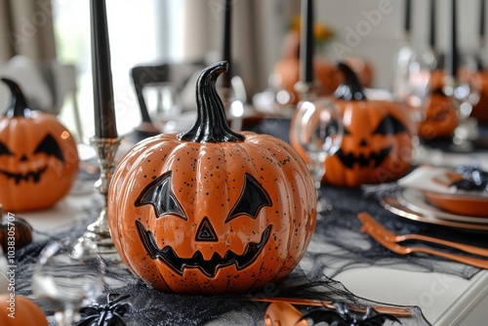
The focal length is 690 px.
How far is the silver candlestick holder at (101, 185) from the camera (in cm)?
98.1
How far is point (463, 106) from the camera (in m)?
1.735
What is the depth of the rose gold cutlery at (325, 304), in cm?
77.6
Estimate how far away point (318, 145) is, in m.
1.175
